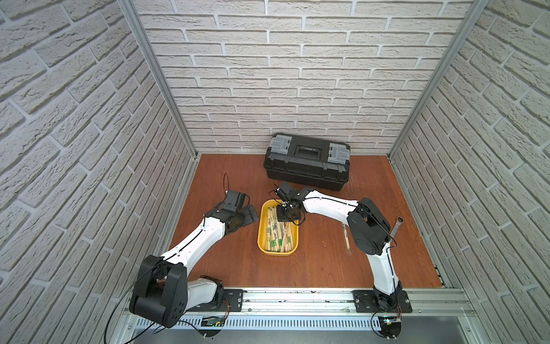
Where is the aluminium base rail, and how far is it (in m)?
(220, 316), 0.742 m
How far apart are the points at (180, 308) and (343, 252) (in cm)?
64.2
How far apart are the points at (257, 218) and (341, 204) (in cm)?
34.9
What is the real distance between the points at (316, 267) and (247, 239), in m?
0.312
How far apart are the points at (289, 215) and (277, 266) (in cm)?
21.5
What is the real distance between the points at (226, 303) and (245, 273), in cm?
11.6
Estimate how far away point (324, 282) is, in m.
0.805
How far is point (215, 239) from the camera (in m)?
0.572
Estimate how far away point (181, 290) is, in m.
0.422
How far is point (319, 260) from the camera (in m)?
0.854
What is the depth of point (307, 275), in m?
0.819
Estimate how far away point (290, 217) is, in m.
0.832
